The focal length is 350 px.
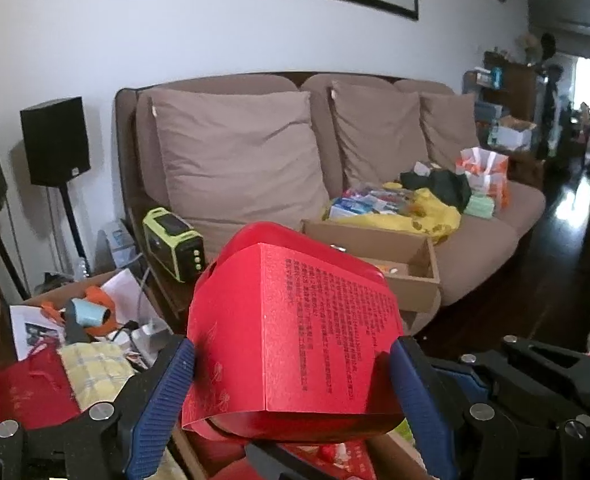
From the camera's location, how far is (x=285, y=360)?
9.5 cm

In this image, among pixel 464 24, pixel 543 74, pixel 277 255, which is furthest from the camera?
pixel 543 74

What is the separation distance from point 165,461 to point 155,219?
0.44 metres

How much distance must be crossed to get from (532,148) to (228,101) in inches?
90.52

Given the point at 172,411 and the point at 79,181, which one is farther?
the point at 79,181

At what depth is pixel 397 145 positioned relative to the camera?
136.7 centimetres

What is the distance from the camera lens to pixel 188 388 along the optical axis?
101mm

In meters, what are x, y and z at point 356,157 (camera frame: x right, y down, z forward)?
(0.230, -0.308, 1.269)

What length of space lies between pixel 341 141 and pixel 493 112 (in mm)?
1698

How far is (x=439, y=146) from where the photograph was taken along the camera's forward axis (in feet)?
5.10

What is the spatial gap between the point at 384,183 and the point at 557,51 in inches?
148.26

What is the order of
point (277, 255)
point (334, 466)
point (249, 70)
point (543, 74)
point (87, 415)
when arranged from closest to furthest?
point (87, 415)
point (277, 255)
point (334, 466)
point (249, 70)
point (543, 74)

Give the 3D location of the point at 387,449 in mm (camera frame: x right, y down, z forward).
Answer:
(123, 275, 392)

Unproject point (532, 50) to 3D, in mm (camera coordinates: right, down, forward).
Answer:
(2480, -1996, 2621)

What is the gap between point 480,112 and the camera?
2212 mm

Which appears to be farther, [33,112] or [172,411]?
[33,112]

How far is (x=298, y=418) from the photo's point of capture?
0.296 feet

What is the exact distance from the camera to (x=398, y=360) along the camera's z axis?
0.10 m

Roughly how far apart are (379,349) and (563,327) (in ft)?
5.45

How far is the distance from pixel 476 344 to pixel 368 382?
1326 millimetres

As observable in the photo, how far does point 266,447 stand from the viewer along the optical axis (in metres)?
0.10

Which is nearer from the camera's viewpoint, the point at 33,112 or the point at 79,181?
the point at 33,112

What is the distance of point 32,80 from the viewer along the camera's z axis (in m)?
0.75
